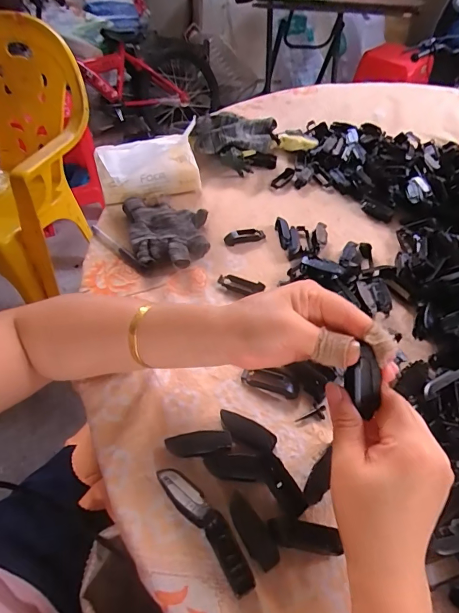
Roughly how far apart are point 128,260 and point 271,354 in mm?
260

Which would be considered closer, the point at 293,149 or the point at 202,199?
the point at 202,199

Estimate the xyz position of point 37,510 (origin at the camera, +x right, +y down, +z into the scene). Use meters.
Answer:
(-0.248, 0.263, 0.495)

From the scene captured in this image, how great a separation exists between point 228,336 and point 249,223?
10.83 inches

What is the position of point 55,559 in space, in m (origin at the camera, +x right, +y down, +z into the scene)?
(-0.216, 0.313, 0.474)

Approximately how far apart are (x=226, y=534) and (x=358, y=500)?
113 millimetres

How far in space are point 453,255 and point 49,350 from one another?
0.442m

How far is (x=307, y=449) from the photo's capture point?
0.337m

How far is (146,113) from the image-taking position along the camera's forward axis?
1.823 metres

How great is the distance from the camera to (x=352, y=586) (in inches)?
8.63

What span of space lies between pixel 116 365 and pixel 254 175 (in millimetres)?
388

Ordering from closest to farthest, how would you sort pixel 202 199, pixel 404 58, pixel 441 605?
pixel 441 605 < pixel 202 199 < pixel 404 58

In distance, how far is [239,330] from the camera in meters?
0.268

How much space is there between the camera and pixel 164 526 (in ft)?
0.966

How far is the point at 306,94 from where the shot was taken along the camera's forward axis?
0.838 metres

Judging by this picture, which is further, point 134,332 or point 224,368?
point 224,368

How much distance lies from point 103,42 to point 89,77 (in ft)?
0.443

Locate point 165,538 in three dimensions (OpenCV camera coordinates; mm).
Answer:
(-48, 175, 289)

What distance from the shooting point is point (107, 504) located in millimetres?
489

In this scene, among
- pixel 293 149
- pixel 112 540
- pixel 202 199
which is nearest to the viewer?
pixel 112 540

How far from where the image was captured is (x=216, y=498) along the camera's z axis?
1.022 feet

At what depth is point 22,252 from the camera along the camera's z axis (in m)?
1.030

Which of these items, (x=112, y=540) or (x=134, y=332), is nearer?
(x=134, y=332)
